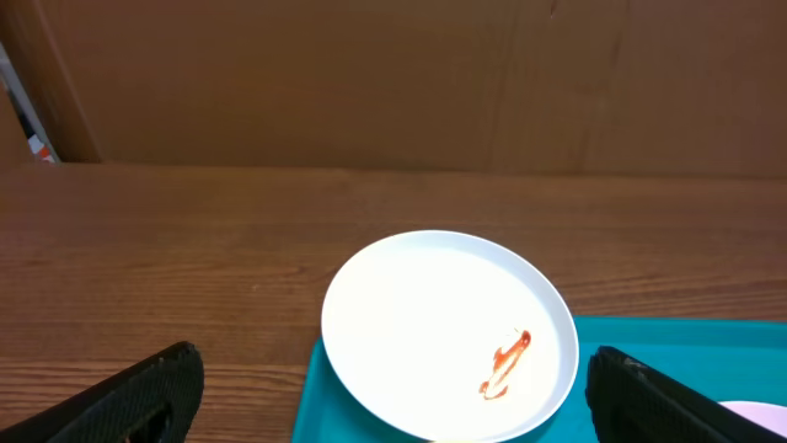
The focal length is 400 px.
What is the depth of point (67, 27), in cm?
51.0
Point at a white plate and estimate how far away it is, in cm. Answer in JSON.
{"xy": [435, 297], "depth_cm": 34.0}
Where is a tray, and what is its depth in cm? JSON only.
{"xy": [722, 356], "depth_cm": 31.0}
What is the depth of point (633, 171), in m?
0.622
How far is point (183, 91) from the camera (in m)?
0.554
